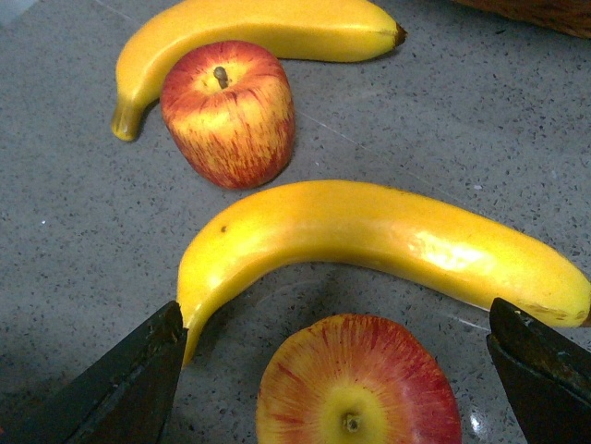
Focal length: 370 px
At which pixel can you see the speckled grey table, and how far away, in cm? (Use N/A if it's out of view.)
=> (x=73, y=232), 22.8 cm
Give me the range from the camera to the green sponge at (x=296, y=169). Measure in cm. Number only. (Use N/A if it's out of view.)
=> N/A
